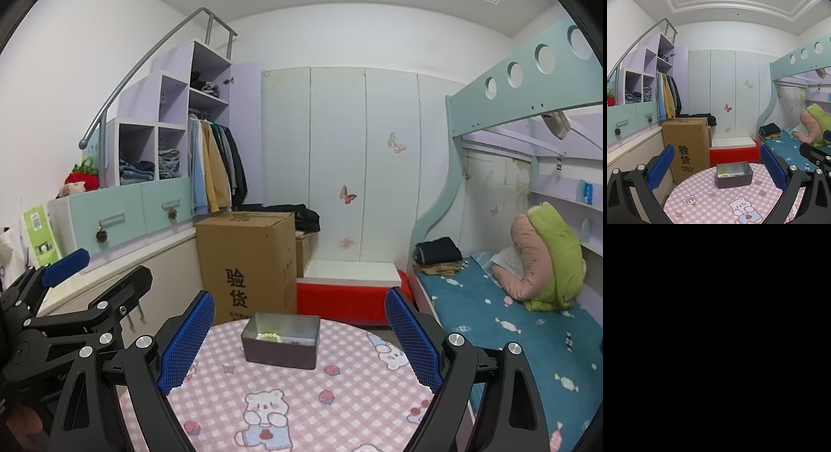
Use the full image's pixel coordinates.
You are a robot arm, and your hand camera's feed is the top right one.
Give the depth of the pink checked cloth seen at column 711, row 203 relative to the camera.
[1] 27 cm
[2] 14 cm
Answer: [1]
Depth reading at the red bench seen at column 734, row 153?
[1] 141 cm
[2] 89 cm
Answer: [1]
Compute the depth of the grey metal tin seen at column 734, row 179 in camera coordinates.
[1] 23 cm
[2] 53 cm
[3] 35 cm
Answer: [3]
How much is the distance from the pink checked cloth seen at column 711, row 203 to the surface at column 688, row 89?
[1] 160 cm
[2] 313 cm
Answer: [1]
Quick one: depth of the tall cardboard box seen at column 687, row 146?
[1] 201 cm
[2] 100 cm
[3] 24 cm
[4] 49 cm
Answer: [2]
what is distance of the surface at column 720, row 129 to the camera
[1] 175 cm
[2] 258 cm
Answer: [1]
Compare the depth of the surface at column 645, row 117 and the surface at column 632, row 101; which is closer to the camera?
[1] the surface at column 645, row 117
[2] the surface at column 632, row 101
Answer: [2]
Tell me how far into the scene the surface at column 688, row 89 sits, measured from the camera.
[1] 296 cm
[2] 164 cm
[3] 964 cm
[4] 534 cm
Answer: [2]
